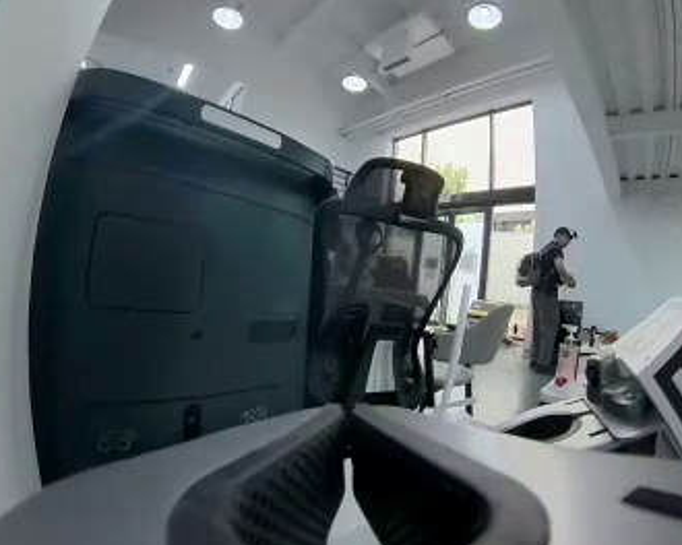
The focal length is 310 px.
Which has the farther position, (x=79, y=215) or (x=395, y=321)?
(x=395, y=321)

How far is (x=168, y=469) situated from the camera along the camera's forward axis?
0.064 meters

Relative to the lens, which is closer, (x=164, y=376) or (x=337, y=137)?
(x=164, y=376)

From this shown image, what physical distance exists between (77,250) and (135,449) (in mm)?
280

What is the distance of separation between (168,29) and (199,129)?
5613 millimetres

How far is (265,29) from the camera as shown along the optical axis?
4.238 metres

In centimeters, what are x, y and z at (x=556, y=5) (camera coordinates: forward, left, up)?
(109.0, -111.7, 135.6)

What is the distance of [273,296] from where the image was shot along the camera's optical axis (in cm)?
52.6

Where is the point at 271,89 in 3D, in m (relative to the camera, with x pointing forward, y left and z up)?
(5.077, 1.259, 3.326)

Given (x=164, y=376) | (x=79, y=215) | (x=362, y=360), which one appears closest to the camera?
(x=79, y=215)

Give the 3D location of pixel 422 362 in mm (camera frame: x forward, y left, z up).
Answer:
(1061, -286, -317)

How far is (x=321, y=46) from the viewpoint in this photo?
4599mm

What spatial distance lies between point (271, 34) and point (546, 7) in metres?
4.704

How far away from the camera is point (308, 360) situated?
0.880 meters

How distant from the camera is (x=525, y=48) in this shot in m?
3.603

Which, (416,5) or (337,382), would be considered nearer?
(337,382)

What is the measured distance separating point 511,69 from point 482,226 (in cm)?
255.3

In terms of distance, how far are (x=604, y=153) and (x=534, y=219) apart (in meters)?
1.765

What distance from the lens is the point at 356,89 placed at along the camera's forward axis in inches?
208.13

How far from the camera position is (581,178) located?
3638mm

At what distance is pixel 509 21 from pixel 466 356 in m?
5.050

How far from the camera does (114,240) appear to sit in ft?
1.113

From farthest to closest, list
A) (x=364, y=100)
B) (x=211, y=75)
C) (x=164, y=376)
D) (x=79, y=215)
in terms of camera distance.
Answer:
(x=364, y=100), (x=211, y=75), (x=164, y=376), (x=79, y=215)
